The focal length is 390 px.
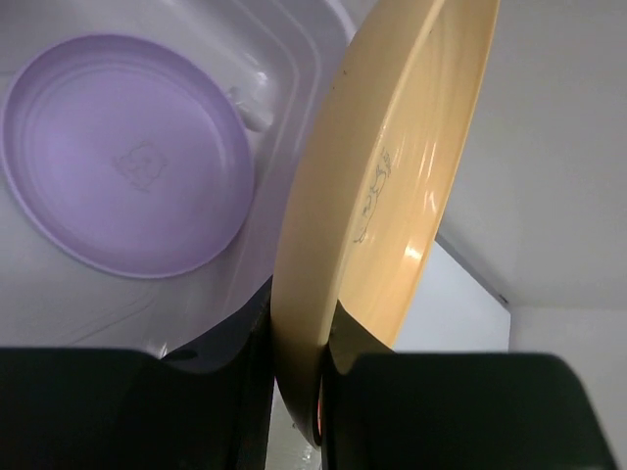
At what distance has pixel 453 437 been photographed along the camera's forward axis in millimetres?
30

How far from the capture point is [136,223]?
0.314 m

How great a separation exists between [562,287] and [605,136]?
45.1 cm

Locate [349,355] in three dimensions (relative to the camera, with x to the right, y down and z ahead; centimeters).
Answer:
(0.7, 2.3, 7.5)

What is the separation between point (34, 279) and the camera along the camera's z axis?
270 mm

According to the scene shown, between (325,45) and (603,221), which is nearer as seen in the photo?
(325,45)

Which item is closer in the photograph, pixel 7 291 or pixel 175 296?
pixel 7 291

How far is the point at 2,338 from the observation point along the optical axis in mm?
255

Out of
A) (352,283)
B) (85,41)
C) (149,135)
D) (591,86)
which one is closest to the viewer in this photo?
(352,283)

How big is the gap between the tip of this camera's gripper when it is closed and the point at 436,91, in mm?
129

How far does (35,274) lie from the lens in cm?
27.1

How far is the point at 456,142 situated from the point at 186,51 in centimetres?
27.9

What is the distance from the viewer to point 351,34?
36.9cm

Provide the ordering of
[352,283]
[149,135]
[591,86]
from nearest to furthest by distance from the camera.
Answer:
[352,283], [149,135], [591,86]

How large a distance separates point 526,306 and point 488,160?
0.560m

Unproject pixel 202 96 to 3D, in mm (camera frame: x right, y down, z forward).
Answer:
(-102, -130, 350)

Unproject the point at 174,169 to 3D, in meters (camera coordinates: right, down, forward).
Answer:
(-0.123, -0.061, 0.340)

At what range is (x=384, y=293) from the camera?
0.747 feet

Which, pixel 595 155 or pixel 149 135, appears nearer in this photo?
pixel 149 135

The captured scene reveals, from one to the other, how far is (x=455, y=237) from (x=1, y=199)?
0.651m

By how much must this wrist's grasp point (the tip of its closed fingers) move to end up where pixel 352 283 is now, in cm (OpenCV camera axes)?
(2.7, 0.8, 6.2)

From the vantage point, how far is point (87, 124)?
11.34 inches

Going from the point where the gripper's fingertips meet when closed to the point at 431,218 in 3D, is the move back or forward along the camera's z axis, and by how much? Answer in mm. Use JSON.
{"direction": "forward", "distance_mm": 90}

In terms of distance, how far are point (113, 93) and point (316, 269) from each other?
29.4cm

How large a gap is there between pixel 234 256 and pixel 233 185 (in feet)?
0.243

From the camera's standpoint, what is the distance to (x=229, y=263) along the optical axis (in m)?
0.353

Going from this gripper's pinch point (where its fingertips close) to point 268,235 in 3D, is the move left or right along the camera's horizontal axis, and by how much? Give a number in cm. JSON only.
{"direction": "left", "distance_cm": 3.3}
